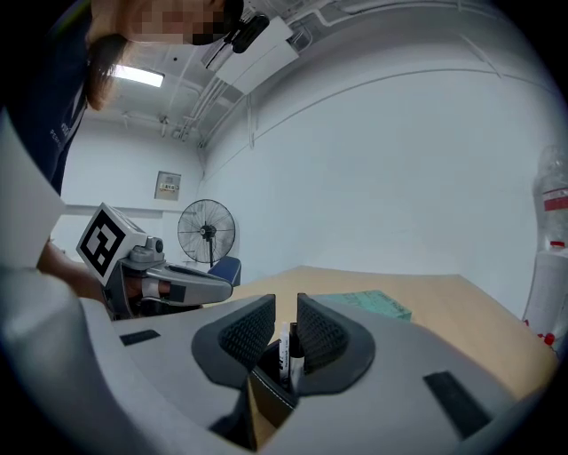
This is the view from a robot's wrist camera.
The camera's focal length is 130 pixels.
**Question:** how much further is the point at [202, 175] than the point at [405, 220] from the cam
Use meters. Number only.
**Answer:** 1.88

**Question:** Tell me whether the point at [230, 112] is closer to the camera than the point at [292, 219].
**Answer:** No.

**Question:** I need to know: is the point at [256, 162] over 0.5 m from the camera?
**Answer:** Yes.

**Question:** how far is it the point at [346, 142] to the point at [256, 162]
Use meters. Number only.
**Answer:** 0.94

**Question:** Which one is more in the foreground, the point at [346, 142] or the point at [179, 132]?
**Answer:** point at [346, 142]

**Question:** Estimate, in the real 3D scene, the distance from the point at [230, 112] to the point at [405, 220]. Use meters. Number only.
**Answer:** 2.61

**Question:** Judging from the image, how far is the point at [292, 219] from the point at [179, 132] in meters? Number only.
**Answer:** 2.87

